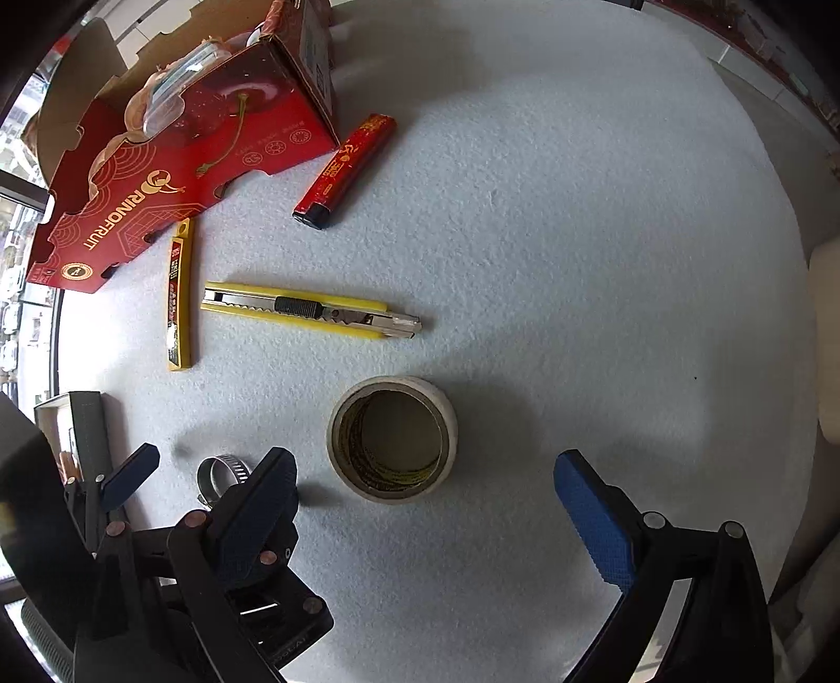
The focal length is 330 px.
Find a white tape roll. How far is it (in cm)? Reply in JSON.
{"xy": [392, 438], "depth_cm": 14.0}
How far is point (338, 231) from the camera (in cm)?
14.9
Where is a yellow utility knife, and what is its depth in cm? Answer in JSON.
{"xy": [310, 310], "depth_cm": 14.0}
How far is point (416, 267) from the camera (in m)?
0.143
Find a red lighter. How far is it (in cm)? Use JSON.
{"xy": [344, 171], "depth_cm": 14.1}
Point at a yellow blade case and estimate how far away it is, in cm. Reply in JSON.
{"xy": [178, 302], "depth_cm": 15.2}
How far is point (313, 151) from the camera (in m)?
0.147
